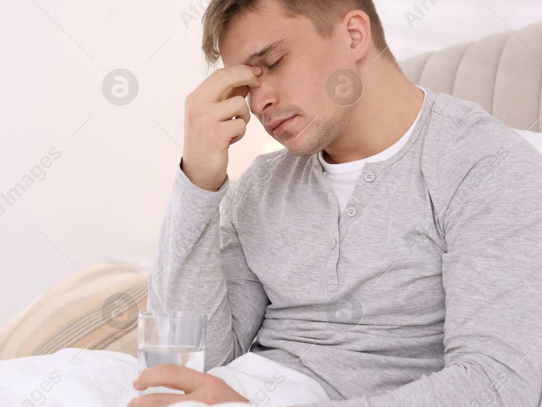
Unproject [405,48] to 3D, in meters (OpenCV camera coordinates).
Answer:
(0.46, -0.53, 2.32)

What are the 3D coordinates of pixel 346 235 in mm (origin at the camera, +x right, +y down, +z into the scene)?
(116, 49, 1051)

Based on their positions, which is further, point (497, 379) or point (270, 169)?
point (270, 169)

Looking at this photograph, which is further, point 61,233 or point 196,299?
point 61,233

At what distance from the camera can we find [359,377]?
989 mm

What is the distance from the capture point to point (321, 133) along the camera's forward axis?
1097mm

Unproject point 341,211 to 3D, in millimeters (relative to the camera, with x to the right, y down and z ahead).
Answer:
(113, 12, 1094)

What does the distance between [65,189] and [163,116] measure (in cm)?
53

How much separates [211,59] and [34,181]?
1.84 m

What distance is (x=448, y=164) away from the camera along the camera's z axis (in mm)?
1000

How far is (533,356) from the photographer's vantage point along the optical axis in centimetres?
83

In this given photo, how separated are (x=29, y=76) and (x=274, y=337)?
2.14 metres

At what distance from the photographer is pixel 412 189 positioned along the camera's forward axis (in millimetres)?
1023

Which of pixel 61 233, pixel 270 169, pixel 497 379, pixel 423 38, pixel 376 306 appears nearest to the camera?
pixel 497 379

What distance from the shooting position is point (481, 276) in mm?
864

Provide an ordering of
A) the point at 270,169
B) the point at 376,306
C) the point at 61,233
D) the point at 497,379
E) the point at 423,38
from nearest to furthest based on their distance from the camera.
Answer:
the point at 497,379
the point at 376,306
the point at 270,169
the point at 423,38
the point at 61,233

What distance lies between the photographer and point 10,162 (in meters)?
2.81

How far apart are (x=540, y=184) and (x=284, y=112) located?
40 centimetres

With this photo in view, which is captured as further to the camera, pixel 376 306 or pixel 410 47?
pixel 410 47

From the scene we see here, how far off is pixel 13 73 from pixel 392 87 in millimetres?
2144

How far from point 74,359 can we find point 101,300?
22.3 inches

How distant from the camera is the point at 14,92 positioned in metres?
2.82

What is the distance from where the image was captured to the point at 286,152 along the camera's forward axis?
124 cm
